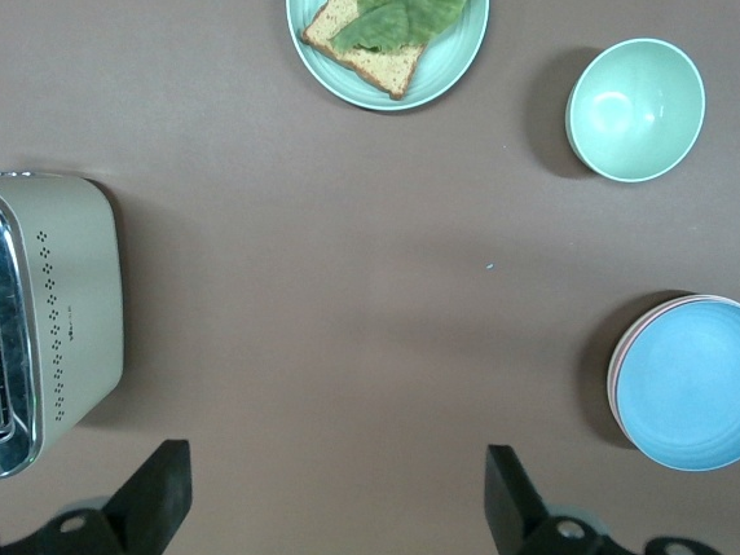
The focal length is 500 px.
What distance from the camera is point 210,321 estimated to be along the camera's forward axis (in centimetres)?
57.1

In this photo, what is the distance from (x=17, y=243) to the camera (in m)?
0.378

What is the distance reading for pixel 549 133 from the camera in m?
0.541

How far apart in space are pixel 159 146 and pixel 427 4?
0.309 m

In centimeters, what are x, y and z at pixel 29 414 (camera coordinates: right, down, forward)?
(-28.0, 11.2, 40.6)

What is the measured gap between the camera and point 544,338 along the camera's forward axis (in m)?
0.587

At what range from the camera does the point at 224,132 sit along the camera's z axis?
0.530 m

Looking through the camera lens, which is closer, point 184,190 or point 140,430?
point 184,190

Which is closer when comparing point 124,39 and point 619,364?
point 124,39

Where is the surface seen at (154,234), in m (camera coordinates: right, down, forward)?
(-0.237, -0.047, 0.549)

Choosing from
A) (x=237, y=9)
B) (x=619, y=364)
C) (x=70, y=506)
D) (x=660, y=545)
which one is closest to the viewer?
(x=660, y=545)

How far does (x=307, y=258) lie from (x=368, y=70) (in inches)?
8.09

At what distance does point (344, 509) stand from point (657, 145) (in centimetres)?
55.4

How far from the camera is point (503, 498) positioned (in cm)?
12.7

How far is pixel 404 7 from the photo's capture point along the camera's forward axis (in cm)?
47.8

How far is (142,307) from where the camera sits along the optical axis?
565mm

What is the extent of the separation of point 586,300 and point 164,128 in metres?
0.505

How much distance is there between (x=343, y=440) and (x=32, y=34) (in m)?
0.550

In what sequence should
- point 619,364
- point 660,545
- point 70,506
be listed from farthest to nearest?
1. point 70,506
2. point 619,364
3. point 660,545

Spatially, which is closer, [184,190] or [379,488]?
[184,190]

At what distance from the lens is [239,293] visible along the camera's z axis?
565mm

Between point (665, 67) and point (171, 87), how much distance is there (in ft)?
1.648

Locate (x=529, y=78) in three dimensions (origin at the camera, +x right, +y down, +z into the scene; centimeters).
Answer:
(16.9, -21.1, 52.9)
